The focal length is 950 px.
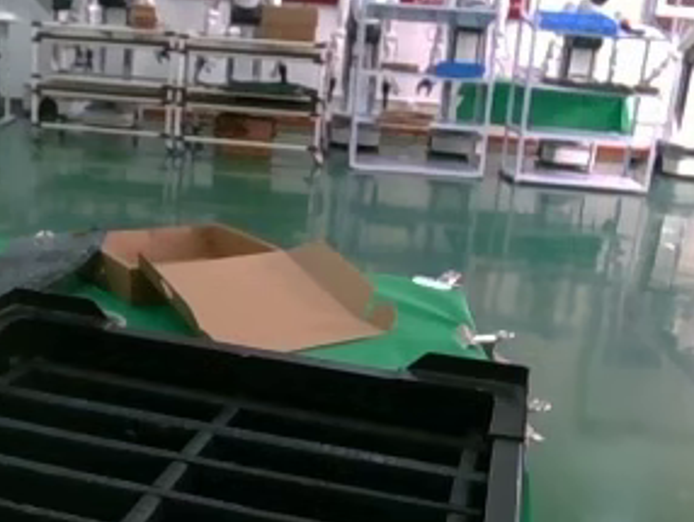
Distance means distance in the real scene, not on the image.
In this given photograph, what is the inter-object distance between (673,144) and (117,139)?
12.500 ft

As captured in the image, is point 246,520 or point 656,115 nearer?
point 246,520

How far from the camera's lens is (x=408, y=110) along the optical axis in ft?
21.59

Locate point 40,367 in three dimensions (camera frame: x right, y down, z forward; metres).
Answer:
(-0.189, 0.066, 0.569)

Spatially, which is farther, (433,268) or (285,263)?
(433,268)

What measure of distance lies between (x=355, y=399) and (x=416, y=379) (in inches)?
1.45

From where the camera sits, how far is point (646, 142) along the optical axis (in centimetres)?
668.9

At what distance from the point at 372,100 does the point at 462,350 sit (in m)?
5.54

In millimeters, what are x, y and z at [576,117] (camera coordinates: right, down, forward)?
(1478, -928, 6420)

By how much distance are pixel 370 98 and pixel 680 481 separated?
4.39m

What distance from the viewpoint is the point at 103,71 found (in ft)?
21.48

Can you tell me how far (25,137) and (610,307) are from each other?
4082 millimetres

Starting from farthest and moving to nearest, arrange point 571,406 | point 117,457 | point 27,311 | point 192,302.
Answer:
point 571,406, point 192,302, point 27,311, point 117,457

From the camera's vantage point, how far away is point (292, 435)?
543 millimetres

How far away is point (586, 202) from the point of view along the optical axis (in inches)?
234.13

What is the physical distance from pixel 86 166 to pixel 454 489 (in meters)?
5.42

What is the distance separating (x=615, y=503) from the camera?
2.39m

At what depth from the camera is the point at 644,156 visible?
6.83 m

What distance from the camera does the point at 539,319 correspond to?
12.365 ft

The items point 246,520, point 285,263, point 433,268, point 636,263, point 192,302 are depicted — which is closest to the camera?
point 246,520

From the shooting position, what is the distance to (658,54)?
6640 millimetres

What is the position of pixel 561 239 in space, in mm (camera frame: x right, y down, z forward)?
(1092, -108, 5041)
